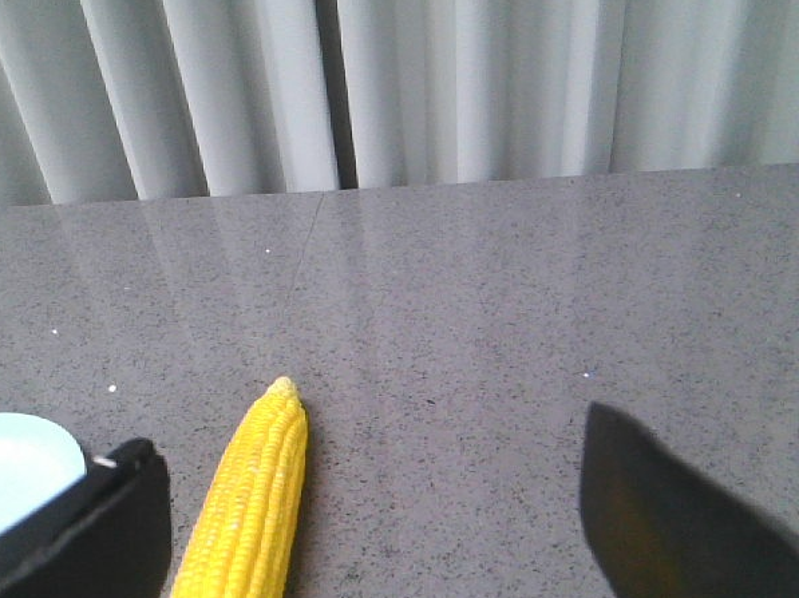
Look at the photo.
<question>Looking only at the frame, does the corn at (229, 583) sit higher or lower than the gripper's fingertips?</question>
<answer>Lower.</answer>
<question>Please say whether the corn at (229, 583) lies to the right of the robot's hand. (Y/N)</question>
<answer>N.</answer>
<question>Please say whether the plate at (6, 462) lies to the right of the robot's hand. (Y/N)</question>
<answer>N.</answer>
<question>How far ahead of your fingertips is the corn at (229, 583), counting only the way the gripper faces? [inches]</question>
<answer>5.0 inches.</answer>
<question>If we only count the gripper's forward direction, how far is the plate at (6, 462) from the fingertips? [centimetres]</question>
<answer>25.9 centimetres.</answer>
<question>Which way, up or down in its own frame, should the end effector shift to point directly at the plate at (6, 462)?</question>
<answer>Down.</answer>
